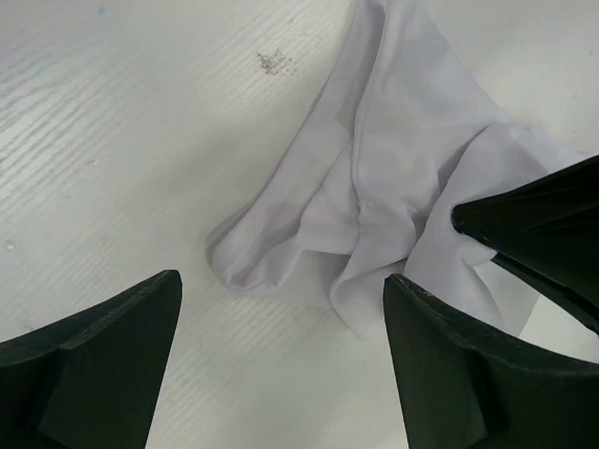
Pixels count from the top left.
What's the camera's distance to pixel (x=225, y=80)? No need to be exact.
0.22 m

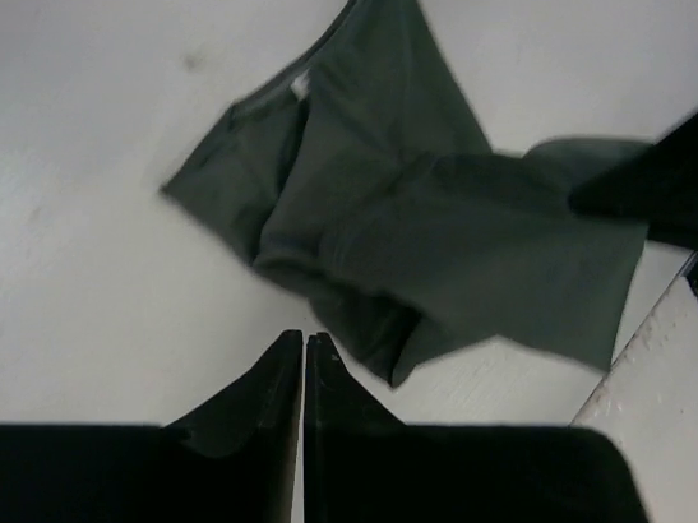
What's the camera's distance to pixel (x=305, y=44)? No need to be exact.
0.34 m

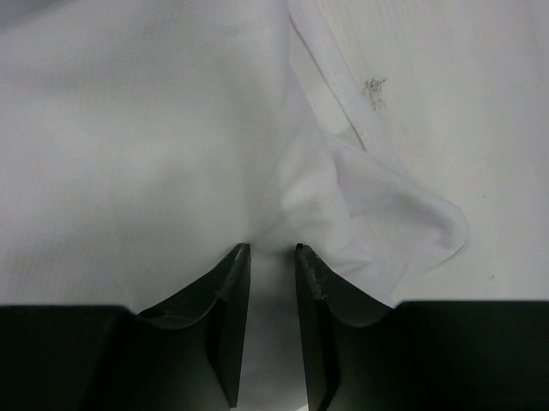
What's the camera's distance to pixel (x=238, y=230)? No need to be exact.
0.15 m

